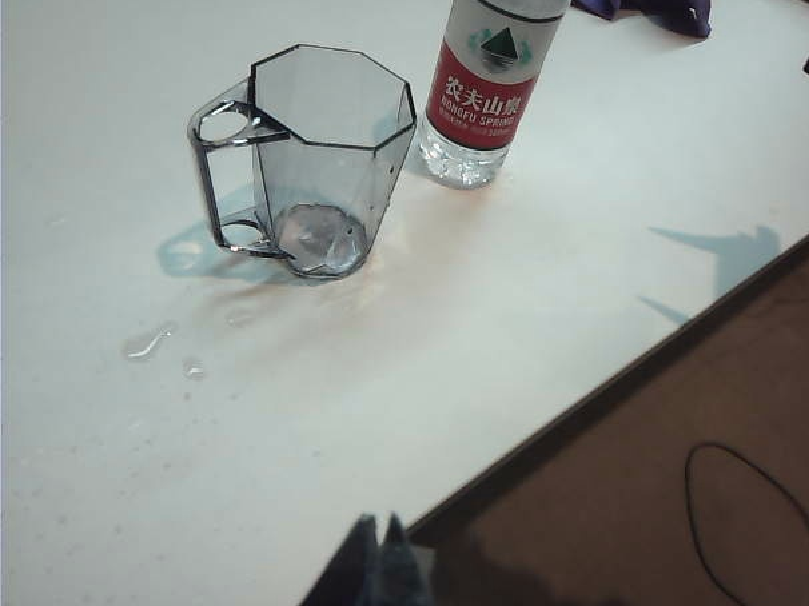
Looking at this image, would you say the bottle sits within 700 millimeters of the gripper's fingertips in a direct line? -> yes
In the image, to move the mug to the bottle, is the direction down or up? -> up
Is the mug located left or right of the gripper in the camera view? -> left
Is the gripper's fingertip position past the mug after moving 200 millimeters forward? -> no
